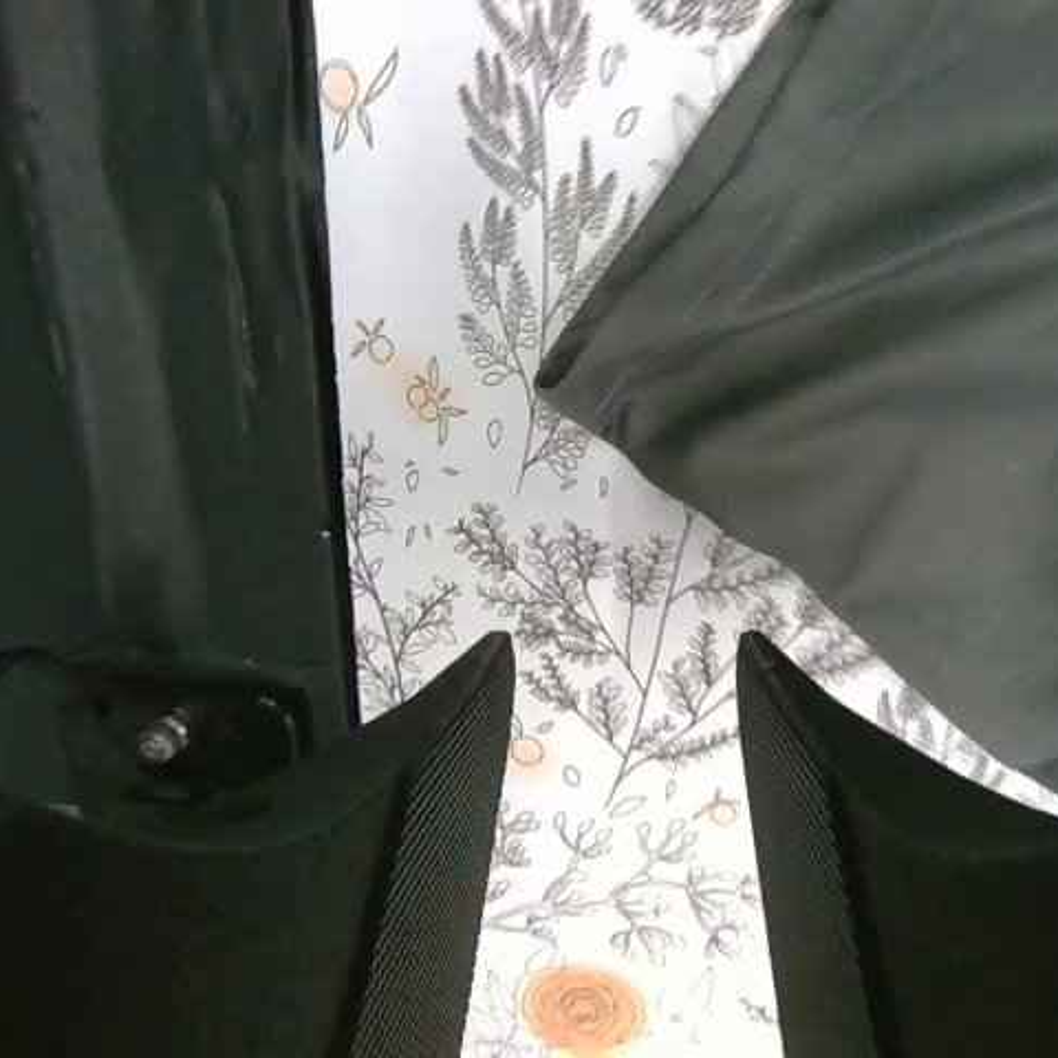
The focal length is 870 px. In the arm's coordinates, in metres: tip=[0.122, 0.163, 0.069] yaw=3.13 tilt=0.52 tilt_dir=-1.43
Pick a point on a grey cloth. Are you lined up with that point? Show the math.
Grey cloth: pixel (966, 320)
Spot straight below the gripper: (648, 535)
Offset right in the image ≈ 0.065 m
Offset up in the image ≈ 0.050 m
Image right, in the arm's axes = (cos(yaw), sin(yaw)) = (cos(3.13), sin(3.13)) = (-1.000, 0.012)
Image up, in the arm's axes = (-sin(yaw), cos(yaw)) = (-0.012, -1.000)
Move = offset right × image right + offset up × image up = 0.065 × (-1.000, 0.012) + 0.050 × (-0.012, -1.000) = (-0.066, -0.049) m
Goal = tip + move = (0.122, 0.163) + (-0.066, -0.049) = (0.056, 0.114) m
Distance to move = √((-0.066)² + (-0.049)²) = 0.082 m
Lined up (within 0.02 m)? 0.082 ≥ 0.02, so no
